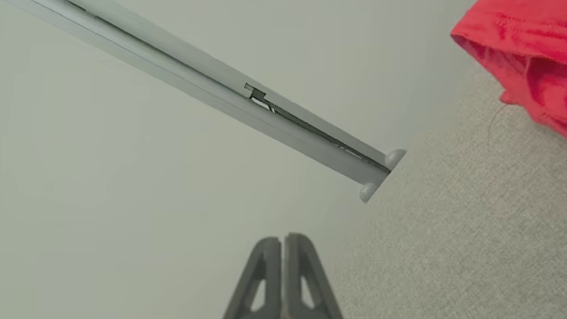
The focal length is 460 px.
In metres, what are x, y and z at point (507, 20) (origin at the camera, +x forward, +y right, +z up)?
(0.226, 0.105, 0.065)

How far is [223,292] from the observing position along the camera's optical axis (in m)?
0.904

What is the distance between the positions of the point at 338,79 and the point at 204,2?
0.227 m

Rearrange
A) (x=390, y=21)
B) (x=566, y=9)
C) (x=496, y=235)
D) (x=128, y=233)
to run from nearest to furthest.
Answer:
(x=566, y=9) → (x=496, y=235) → (x=390, y=21) → (x=128, y=233)

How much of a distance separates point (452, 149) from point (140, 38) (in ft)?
1.717

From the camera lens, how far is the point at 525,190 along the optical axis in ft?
0.835

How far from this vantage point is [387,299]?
1.042 feet

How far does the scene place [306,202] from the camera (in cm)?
82.3

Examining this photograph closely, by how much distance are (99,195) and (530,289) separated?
2.475 feet

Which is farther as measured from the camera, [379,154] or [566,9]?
[379,154]

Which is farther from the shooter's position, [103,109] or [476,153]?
[103,109]

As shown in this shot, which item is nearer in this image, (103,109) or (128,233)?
(103,109)

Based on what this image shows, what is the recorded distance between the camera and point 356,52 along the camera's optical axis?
0.712 meters

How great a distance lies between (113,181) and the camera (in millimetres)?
807

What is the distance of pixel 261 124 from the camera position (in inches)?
30.14

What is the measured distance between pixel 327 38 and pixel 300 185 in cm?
25.0

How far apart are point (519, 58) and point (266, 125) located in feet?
1.867

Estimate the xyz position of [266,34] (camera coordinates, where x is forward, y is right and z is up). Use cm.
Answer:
(70.3, -2.9, 18.4)

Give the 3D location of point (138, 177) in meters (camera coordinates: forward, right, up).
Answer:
(0.804, -0.258, -0.031)

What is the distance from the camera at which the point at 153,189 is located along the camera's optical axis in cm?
81.3

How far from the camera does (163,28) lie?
70.1 centimetres

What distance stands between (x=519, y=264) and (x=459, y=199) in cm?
8.0

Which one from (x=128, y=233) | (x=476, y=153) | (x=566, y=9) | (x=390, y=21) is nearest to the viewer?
(x=566, y=9)
